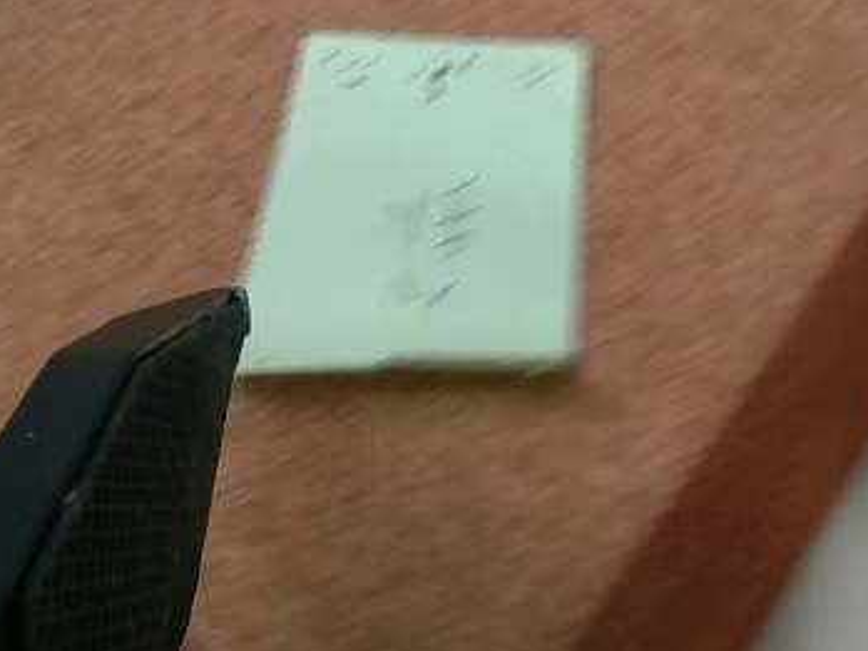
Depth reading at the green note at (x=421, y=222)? ~15.3 centimeters
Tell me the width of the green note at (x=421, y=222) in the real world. ~5.0 centimeters
